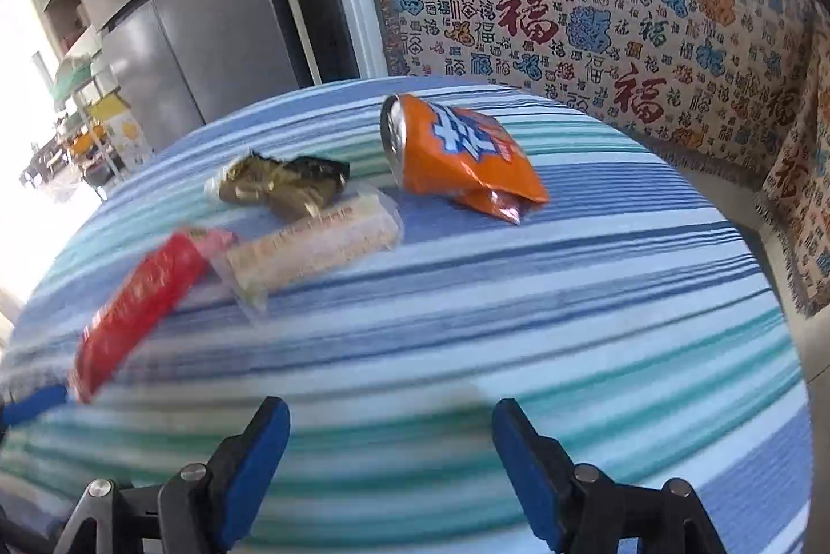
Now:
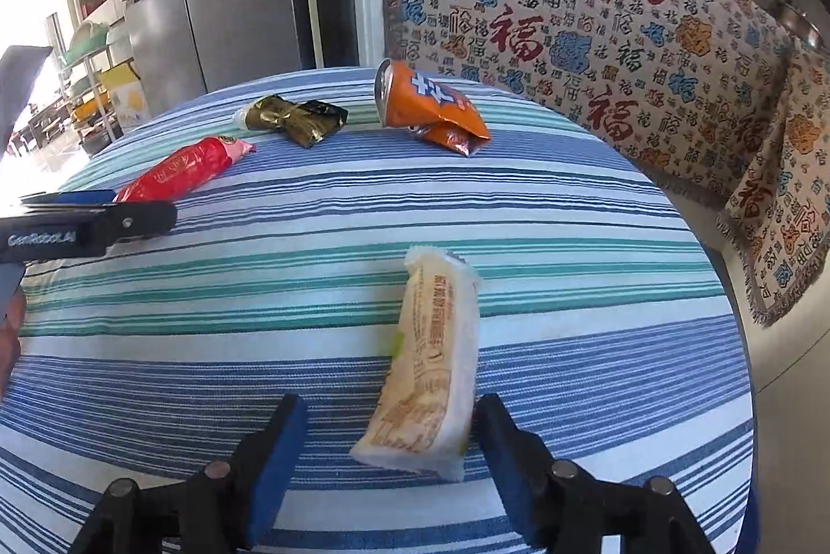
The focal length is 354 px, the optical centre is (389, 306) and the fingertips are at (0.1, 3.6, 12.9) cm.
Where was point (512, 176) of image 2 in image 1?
[577, 249]
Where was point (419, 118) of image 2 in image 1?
[450, 183]
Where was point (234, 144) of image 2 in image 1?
[208, 239]
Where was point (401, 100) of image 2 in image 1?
[422, 161]
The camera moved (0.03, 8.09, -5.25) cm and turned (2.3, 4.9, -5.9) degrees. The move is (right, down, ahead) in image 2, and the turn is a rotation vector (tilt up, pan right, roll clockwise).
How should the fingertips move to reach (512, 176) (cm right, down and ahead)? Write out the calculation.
Same point in image 1: (577, 249)
Lens distortion: too large to triangulate
Depth by eye ≈ 22.9 cm
Right of the camera ≈ 8.7 cm
Down from the camera ≈ -9.3 cm
From the fingertips = (right, down, depth) - fingertips = (8.7, -9.3, 22.9) - (0.1, 3.6, 12.9) = (8.6, -12.9, 10.0) cm
Is that point where the fingertips would close? no
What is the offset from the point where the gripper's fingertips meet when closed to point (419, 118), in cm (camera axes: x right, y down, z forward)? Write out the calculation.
Same point in image 1: (450, 183)
Lens distortion: too large to triangulate
Depth by eye ≈ 22.0 cm
Right of the camera ≈ 2.1 cm
Down from the camera ≈ -13.1 cm
From the fingertips = (right, down, depth) - fingertips = (2.1, -13.1, 22.0) - (0.1, 3.6, 12.9) = (2.0, -16.7, 9.1) cm
Is that point where the fingertips would close? no
